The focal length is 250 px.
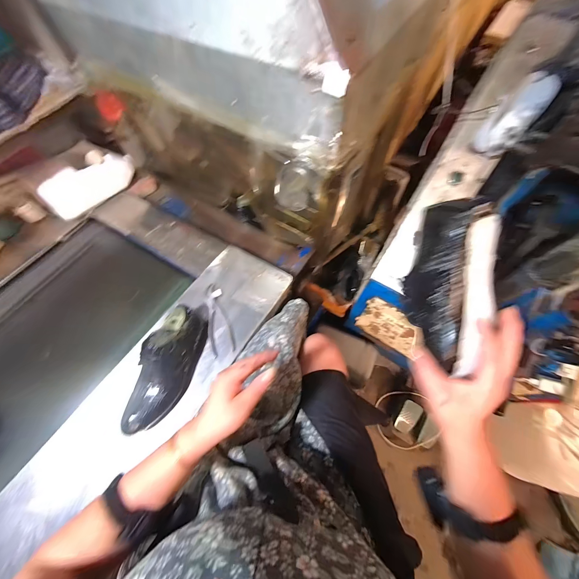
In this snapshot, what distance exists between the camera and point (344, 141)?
0.446m

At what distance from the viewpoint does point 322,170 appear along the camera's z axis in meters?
0.511

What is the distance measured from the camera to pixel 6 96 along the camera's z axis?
60.2 centimetres

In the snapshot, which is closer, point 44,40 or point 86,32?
point 86,32

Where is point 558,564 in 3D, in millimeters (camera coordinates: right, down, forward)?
(995, 1017, 934)

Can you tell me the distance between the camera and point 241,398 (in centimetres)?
33.6

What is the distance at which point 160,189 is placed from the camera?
938 millimetres

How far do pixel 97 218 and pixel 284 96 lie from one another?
0.746 m

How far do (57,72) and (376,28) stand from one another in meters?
0.824

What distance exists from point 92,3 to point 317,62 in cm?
47.3

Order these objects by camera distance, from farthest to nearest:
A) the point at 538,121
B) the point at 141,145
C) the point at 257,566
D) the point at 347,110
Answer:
1. the point at 141,145
2. the point at 538,121
3. the point at 347,110
4. the point at 257,566

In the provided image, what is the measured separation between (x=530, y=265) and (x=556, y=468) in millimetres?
879

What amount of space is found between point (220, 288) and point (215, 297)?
0.087 ft

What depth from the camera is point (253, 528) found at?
24.6cm

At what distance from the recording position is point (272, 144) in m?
0.518

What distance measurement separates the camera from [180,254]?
73.2cm

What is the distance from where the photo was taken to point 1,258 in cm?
75.1

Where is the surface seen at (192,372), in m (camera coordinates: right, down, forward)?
(-0.221, 0.189, 0.575)

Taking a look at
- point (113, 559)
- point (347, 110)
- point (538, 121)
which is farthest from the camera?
point (538, 121)

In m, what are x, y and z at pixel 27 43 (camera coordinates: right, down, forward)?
(-0.663, -0.623, 0.640)

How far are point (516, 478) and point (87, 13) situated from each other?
6.272 ft

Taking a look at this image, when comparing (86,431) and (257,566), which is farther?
(86,431)

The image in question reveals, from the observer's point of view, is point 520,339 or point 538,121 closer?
point 520,339
